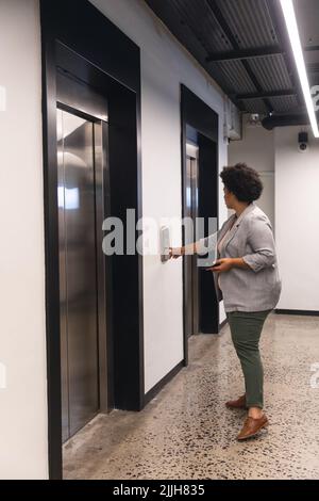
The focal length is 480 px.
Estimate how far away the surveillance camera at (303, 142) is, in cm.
641.4
